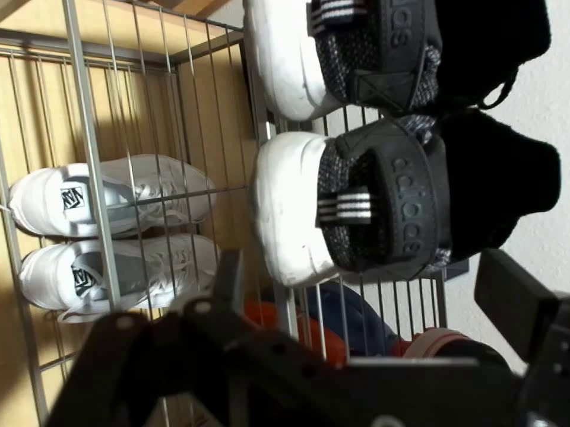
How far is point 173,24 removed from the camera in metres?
0.725

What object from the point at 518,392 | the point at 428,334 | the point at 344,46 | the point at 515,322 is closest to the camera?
the point at 518,392

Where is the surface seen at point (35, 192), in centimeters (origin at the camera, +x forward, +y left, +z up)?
(47.9, 27.7, 2.3)

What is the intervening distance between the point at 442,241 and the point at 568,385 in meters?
0.108

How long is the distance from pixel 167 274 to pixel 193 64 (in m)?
0.371

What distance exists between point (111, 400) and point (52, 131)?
0.576 meters

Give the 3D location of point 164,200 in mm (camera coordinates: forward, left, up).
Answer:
(596, 165, 18)

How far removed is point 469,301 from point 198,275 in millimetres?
537

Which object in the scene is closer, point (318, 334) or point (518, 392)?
point (518, 392)

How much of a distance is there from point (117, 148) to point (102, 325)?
0.592 metres

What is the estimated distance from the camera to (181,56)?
2.421 feet

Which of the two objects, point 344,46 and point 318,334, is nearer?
point 344,46

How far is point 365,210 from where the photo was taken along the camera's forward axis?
0.187 meters

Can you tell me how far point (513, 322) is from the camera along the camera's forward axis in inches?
5.37

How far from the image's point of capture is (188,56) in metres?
0.746

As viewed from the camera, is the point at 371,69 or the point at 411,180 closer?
the point at 411,180

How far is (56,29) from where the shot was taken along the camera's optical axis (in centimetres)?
57.2

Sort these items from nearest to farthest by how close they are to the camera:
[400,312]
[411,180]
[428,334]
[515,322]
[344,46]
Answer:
[515,322], [411,180], [344,46], [428,334], [400,312]

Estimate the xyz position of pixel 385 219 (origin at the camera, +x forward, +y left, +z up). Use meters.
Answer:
(0.184, -0.042, -0.002)

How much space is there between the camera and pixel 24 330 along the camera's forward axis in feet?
1.757

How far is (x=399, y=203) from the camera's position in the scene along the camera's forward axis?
177mm

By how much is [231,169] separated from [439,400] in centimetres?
77.4

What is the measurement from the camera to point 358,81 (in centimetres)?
21.4
